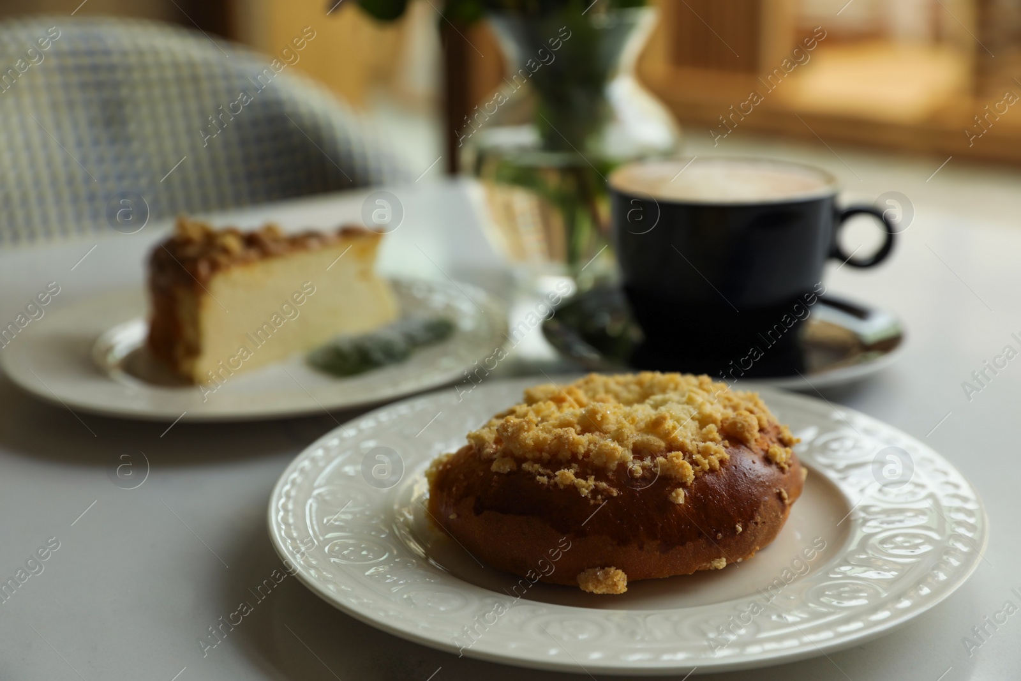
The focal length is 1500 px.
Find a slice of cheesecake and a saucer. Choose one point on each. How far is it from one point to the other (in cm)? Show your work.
Slice of cheesecake: pixel (258, 295), depth: about 65.4 cm
Saucer: pixel (818, 341), depth: about 61.7 cm
Gap in the image plane: about 23.8 cm
Depth gap = 65.4 - 61.7 = 3.7 cm
Distance = sqrt(gap in the image plane^2 + depth gap^2) = sqrt(23.8^2 + 3.7^2) = 24.1 cm
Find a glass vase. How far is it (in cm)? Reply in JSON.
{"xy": [564, 136], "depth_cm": 69.9}
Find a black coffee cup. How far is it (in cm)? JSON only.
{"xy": [727, 257], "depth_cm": 58.5}
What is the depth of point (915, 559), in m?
0.45
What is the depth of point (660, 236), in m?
0.59
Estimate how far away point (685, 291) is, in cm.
59.3
